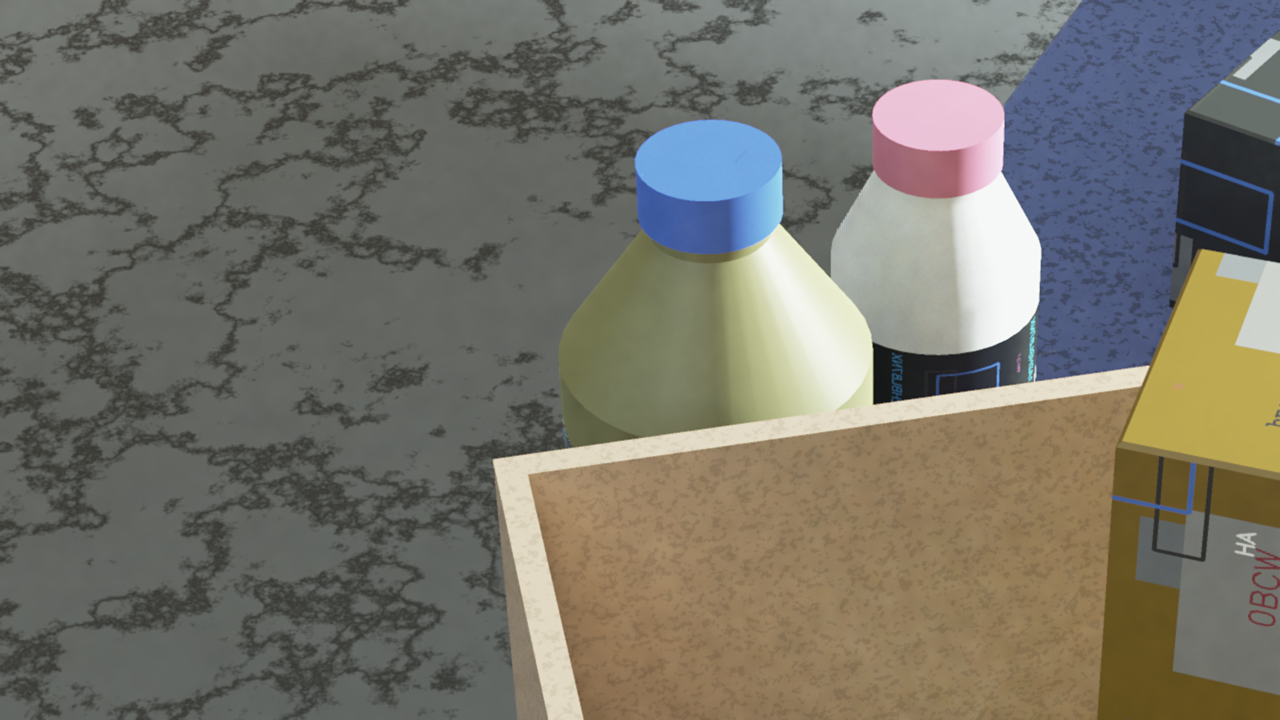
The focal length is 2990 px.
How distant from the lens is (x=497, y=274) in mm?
2009

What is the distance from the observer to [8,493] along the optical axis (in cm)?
184.6

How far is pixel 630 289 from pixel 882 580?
0.266 ft

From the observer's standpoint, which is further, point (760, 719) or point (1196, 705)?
point (760, 719)

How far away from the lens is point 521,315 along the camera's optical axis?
1.970 metres

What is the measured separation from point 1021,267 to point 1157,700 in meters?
0.224

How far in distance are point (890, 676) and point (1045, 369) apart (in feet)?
0.610

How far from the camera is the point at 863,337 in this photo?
0.636 metres

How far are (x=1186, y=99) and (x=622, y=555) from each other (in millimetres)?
367

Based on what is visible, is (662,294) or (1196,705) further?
(662,294)

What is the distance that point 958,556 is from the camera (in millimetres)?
627

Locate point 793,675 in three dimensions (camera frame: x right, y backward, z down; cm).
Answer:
(3.3, -63.9, 6.8)

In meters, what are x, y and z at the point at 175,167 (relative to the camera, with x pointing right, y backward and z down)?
(-0.331, -2.131, -0.137)

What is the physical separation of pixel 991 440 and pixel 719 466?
57 mm

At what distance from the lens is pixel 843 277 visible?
699 millimetres

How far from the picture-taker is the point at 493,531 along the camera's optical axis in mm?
1797

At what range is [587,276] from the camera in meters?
2.002

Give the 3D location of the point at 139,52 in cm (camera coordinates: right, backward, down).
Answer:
(-37.9, -225.9, -23.3)

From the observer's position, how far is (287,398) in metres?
1.910

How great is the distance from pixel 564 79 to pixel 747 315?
5.262 feet

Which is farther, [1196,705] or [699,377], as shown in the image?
[699,377]
